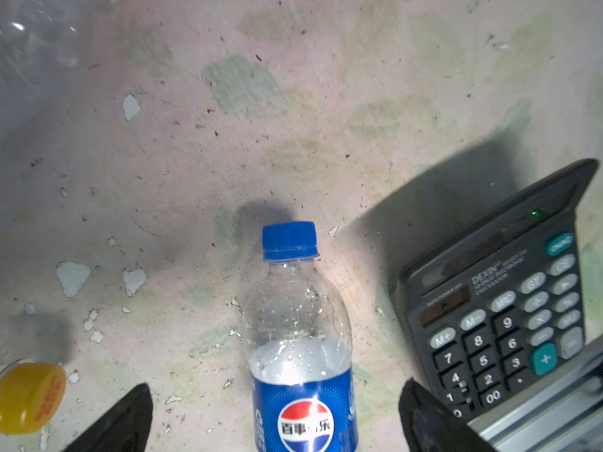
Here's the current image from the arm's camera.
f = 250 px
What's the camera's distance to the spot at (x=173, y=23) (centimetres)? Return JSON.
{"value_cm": 14.0}

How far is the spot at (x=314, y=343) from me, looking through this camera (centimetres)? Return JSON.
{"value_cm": 11.7}

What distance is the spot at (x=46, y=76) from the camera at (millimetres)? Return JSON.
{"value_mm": 128}

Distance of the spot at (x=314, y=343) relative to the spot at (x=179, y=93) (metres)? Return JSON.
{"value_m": 0.146}

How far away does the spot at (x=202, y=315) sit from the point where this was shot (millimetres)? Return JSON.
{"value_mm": 154}

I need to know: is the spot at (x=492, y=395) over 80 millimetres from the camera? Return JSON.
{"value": true}

